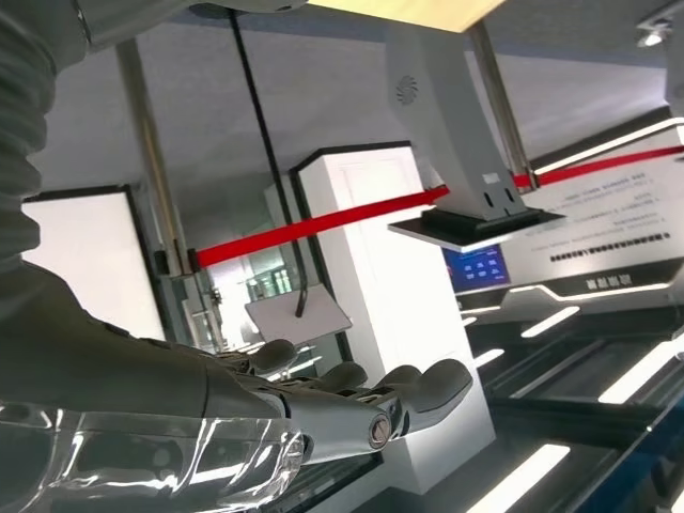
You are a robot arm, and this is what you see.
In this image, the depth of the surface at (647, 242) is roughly 5.75 meters.
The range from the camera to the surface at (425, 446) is 3.43 meters.
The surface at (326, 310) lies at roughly 1.56 meters from the camera.
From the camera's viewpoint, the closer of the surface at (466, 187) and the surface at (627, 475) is the surface at (466, 187).
